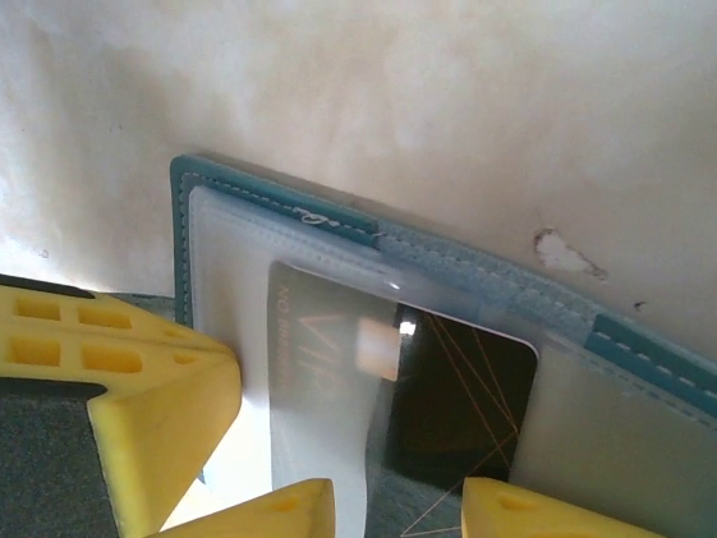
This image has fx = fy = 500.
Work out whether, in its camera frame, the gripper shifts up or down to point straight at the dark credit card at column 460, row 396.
up

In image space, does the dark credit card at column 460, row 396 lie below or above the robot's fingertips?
above

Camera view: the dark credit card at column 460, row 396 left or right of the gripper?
right

